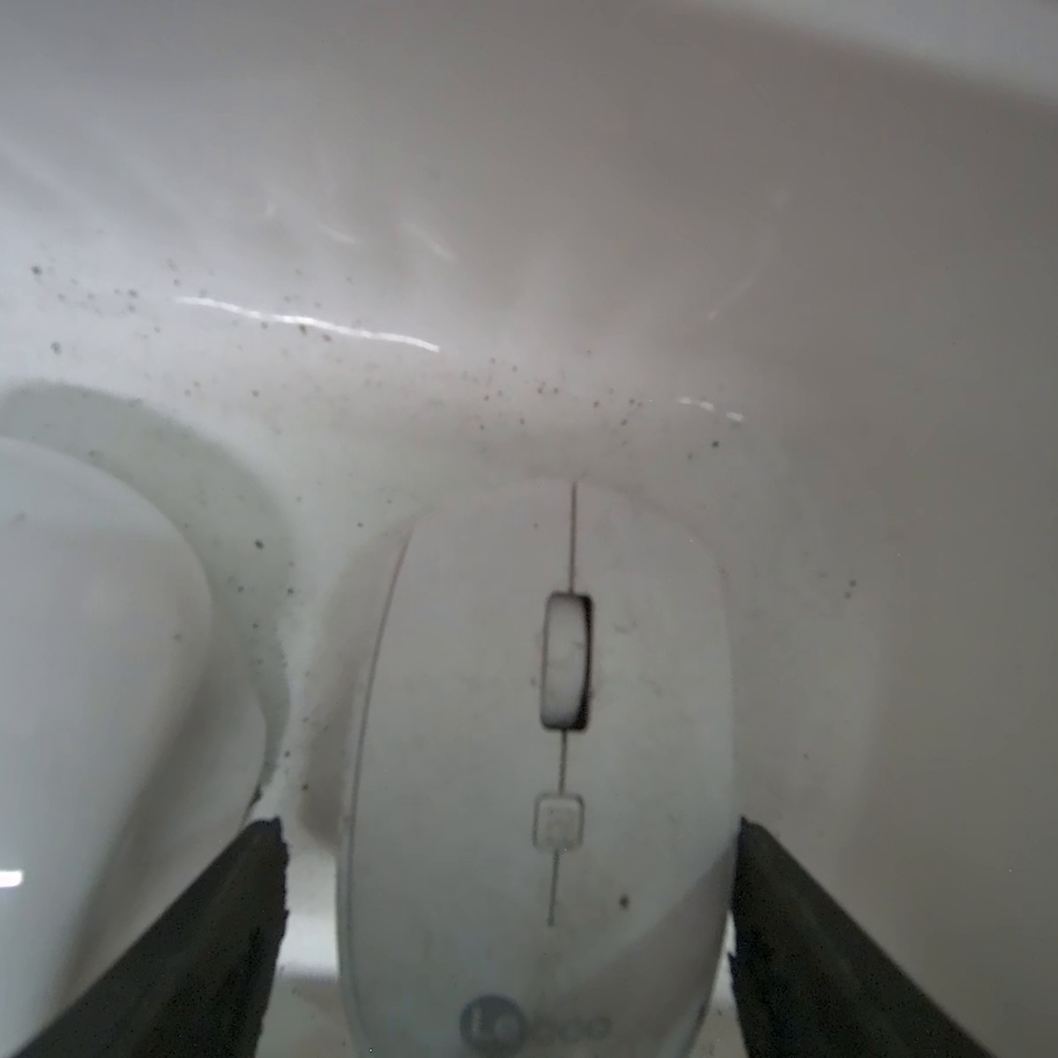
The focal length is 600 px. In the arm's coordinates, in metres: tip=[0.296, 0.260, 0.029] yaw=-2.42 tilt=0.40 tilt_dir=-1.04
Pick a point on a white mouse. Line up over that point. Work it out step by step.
White mouse: pixel (541, 806)
Where the gripper would land: (509, 862)
Error right in the picture ≈ 0.002 m
Error up in the picture ≈ 0.016 m
Picture right, in the arm's axes = (cos(yaw), sin(yaw)) = (cos(-2.42), sin(-2.42)) = (-0.751, -0.661)
Picture up, in the arm's axes = (-sin(yaw), cos(yaw)) = (0.661, -0.751)
Move = error right × picture right + error up × picture up = 0.002 × (-0.751, -0.661) + 0.016 × (0.661, -0.751) = (0.009, -0.013) m
Goal = tip + move = (0.296, 0.260) + (0.009, -0.013) = (0.305, 0.247) m
Length of the move = √(0.009² + (-0.013)²) = 0.016 m
Already lined up (within 0.02 m)? 0.016 < 0.02, so yes
